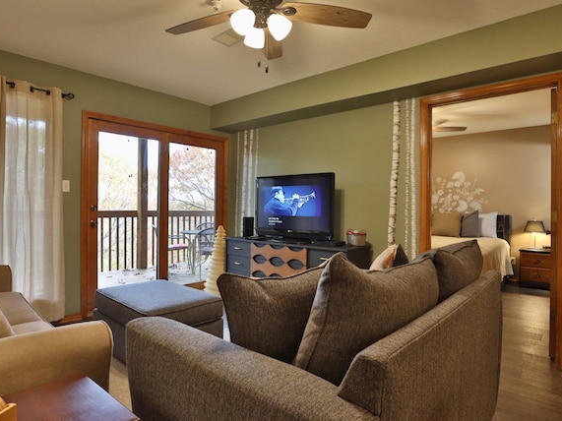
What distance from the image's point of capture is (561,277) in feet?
8.28

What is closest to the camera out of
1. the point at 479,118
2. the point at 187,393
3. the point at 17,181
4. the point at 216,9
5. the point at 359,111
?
the point at 187,393

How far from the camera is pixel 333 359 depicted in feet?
3.02

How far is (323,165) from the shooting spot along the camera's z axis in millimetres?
3900

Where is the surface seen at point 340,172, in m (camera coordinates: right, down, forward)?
(0.63, -0.41, 3.76)

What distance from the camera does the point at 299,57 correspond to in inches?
120

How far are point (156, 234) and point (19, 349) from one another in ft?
10.1

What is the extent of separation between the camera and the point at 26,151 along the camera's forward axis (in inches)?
117

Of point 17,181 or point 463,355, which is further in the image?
point 17,181

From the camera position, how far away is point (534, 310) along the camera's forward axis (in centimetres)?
397

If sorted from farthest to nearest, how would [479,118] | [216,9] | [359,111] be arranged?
[479,118] > [359,111] > [216,9]

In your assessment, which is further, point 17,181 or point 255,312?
point 17,181

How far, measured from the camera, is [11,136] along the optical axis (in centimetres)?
292

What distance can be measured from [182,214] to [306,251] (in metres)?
1.81

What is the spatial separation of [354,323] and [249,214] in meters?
3.78

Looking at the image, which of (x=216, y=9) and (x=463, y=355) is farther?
(x=216, y=9)

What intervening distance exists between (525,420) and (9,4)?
157 inches

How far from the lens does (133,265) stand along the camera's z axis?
3950 millimetres

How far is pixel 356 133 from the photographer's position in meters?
3.63

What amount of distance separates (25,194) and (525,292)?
19.6 ft

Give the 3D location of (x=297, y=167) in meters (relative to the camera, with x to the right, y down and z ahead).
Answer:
(0.20, -0.51, 4.13)

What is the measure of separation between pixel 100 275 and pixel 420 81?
11.7 feet

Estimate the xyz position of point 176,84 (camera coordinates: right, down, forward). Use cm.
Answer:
(-114, -138, 375)
